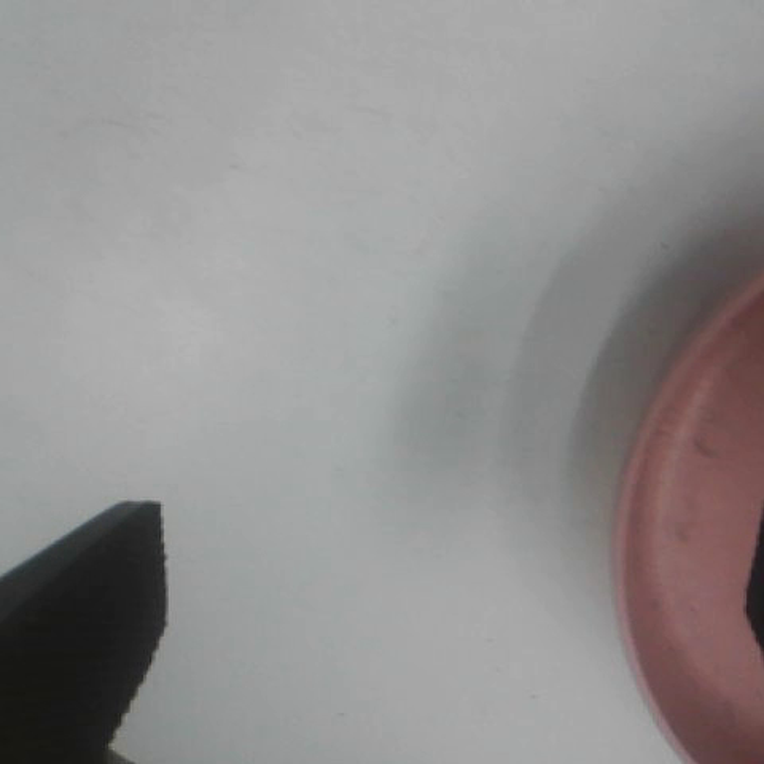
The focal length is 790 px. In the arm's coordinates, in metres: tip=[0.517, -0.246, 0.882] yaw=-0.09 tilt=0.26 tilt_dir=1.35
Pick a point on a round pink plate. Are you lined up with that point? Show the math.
Round pink plate: pixel (745, 479)
Going straight down, the gripper lands at: (438, 426)
Error right in the picture ≈ 0.088 m
Error up in the picture ≈ -0.015 m
Picture right, in the arm's axes = (cos(yaw), sin(yaw)) = (cos(-0.09), sin(-0.09)) = (0.996, -0.090)
Picture up, in the arm's axes = (-sin(yaw), cos(yaw)) = (0.090, 0.996)
Move = error right × picture right + error up × picture up = 0.088 × (0.996, -0.090) + (-0.015) × (0.090, 0.996) = (0.086, -0.023) m
New position = tip + move = (0.517, -0.246) + (0.086, -0.023) = (0.603, -0.269) m
Length of the move = √(0.086² + (-0.023)²) = 0.089 m
Lined up (within 0.02 m)? 0.089 ≥ 0.02, so no
